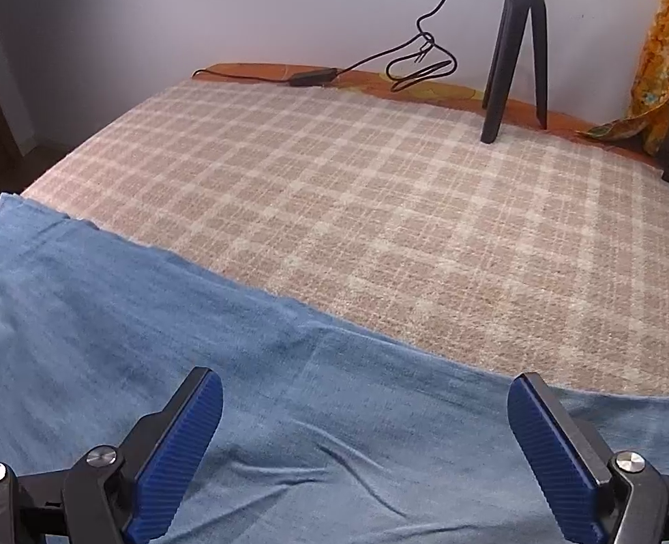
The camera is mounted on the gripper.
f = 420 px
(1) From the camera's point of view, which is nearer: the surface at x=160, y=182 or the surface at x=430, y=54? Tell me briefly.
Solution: Closer: the surface at x=160, y=182
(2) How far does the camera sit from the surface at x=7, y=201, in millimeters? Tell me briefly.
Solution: Depth: 379 millimetres.
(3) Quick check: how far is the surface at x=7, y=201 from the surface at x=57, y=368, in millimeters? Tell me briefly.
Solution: approx 271 millimetres
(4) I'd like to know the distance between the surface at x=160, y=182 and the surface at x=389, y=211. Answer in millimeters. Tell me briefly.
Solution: It comes to 225 millimetres.
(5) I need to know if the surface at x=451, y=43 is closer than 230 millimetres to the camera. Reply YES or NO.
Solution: NO
